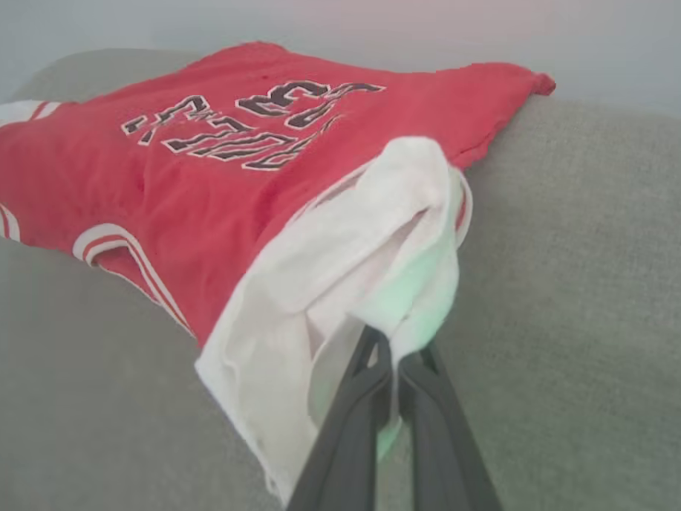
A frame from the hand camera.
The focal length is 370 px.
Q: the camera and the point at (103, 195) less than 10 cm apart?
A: no
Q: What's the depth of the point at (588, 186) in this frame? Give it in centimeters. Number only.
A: 21.5
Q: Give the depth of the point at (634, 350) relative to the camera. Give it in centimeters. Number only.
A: 16.5
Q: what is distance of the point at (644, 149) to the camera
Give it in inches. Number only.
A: 8.6
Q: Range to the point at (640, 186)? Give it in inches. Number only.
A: 8.1
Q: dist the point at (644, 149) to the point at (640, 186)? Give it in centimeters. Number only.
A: 3.4
